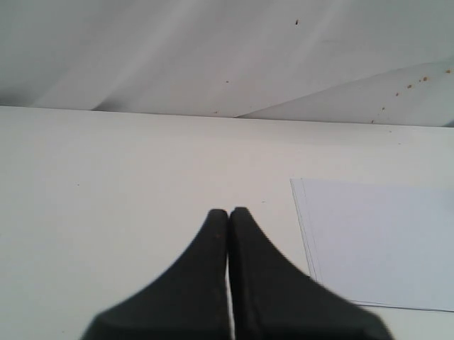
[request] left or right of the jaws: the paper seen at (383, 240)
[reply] Right
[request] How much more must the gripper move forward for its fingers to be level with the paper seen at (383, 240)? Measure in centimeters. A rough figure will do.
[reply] 24 cm
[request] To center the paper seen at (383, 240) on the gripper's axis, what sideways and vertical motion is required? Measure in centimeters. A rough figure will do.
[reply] Right by 18 cm, down by 16 cm
